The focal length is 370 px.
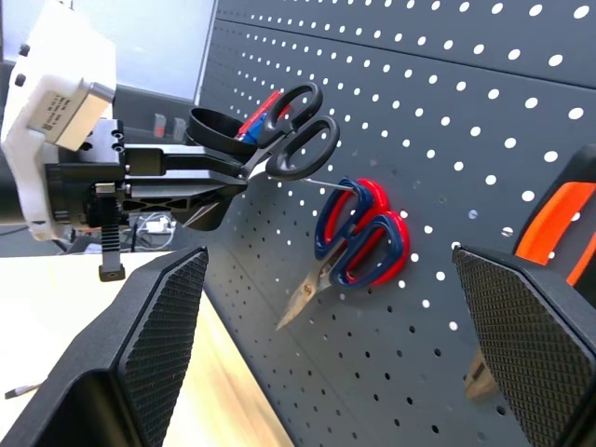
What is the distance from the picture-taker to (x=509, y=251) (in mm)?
218

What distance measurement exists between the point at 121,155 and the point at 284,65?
0.898 ft

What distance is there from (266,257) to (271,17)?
299 mm

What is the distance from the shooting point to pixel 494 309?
85mm

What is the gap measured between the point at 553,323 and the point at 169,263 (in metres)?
0.078

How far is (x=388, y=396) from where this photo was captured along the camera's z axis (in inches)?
11.82

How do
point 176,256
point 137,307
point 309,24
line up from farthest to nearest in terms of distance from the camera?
point 309,24, point 176,256, point 137,307

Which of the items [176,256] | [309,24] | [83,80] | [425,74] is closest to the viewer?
[176,256]

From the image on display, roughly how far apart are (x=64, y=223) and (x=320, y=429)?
33.2 centimetres

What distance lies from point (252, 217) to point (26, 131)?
336 millimetres

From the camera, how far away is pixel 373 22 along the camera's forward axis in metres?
0.305

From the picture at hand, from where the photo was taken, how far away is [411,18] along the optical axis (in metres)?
0.274

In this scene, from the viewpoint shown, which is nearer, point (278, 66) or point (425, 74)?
point (425, 74)

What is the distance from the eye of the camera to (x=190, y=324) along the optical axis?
90 millimetres

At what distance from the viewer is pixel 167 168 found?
23.7cm

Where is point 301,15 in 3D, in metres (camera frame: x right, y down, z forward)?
(0.006, -0.226, 0.395)

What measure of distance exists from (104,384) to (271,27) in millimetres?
475

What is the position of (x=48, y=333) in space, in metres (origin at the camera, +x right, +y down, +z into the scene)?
(-0.297, 0.133, 0.434)

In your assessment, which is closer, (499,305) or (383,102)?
(499,305)

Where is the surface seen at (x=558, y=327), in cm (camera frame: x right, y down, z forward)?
(4.6, 1.8, 6.5)

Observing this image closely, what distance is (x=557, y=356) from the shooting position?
6.5cm

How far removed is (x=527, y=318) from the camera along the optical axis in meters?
0.073

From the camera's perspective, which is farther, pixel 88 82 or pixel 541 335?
pixel 88 82
